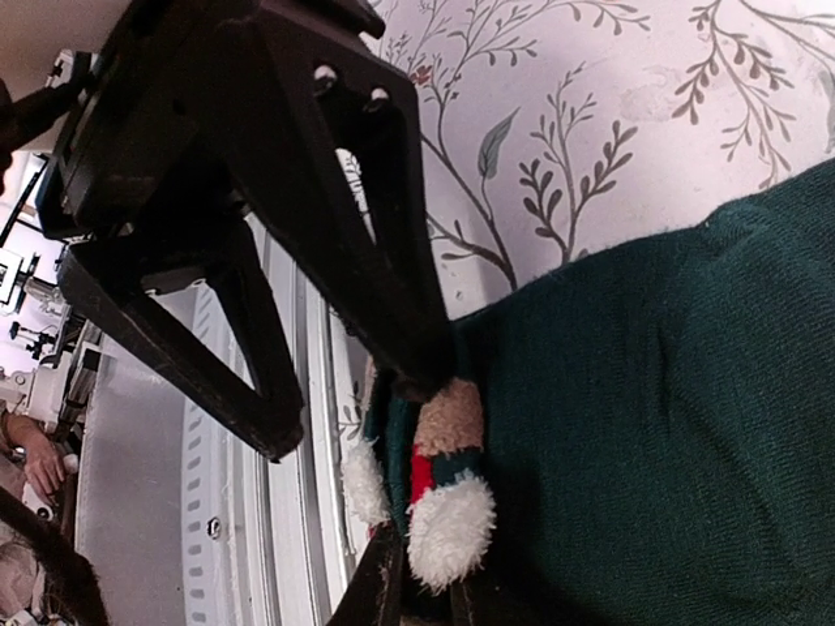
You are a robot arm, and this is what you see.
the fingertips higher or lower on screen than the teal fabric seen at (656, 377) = lower
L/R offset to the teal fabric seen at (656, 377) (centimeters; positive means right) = +4.1
